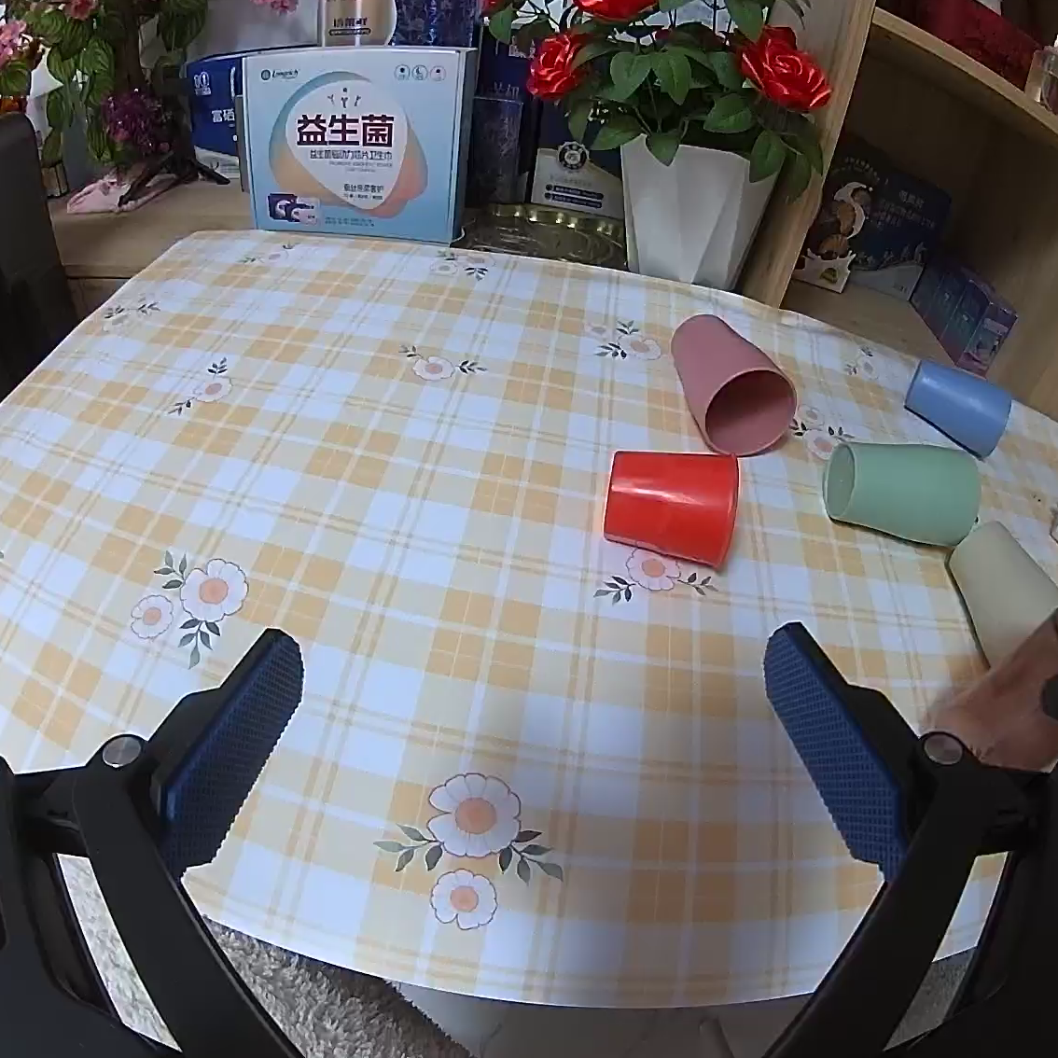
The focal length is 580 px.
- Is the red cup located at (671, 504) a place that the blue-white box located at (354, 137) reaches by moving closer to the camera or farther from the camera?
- closer
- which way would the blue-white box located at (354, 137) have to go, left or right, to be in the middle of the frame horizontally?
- right
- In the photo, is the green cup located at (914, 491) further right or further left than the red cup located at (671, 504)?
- right
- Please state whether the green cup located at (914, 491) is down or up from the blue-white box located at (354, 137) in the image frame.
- down
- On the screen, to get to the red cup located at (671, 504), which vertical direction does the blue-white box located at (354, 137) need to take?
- down
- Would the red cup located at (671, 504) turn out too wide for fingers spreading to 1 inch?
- yes
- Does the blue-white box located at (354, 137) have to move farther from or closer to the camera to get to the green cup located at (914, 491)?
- closer
